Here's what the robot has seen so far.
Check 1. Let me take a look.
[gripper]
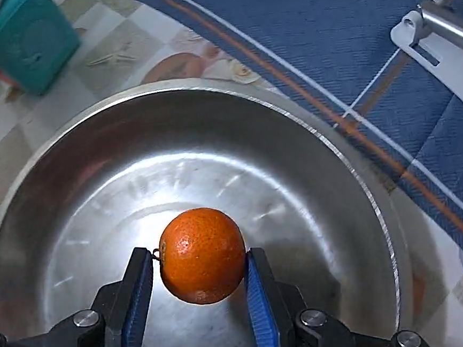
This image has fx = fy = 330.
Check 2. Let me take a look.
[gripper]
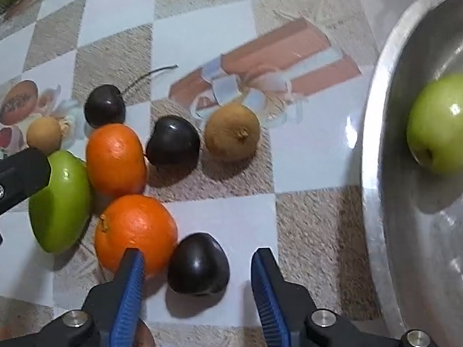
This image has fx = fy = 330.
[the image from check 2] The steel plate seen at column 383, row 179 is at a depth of 10.7cm.
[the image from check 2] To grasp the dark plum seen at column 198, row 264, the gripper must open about 2.5cm.
